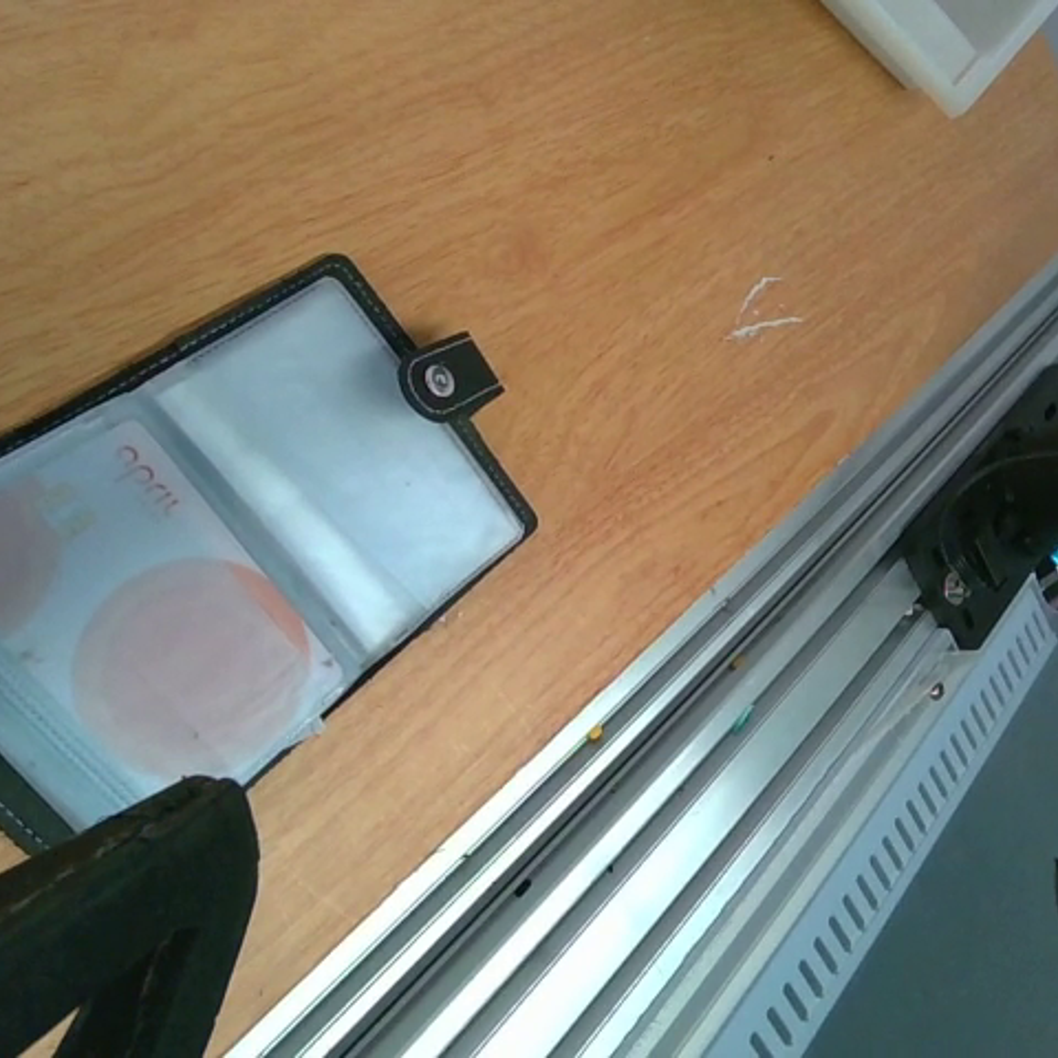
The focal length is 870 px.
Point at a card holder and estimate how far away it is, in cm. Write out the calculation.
Position in the image: (195, 552)
Edges: (113, 378), (310, 735)
Size in pixels = sqrt((310 - 113)^2 + (735 - 378)^2) = 408 px
Physical size: about 10.5 cm
Distance from the camera = focal length * physical size / size in pixels = 870 * 10.5 / 408 = 22.4 cm
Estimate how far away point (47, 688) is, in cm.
19.2
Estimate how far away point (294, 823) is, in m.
0.233
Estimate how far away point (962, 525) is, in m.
0.412
